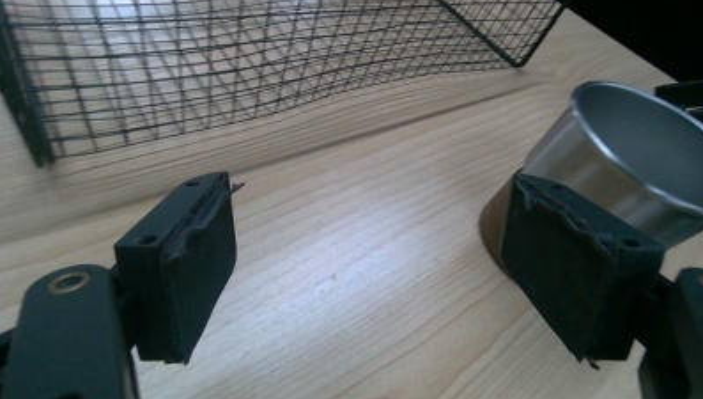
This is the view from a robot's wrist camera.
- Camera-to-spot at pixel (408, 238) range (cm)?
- 20.5 cm.
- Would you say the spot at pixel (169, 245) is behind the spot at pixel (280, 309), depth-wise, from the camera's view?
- No.
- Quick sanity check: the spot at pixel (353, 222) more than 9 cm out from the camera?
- Yes.
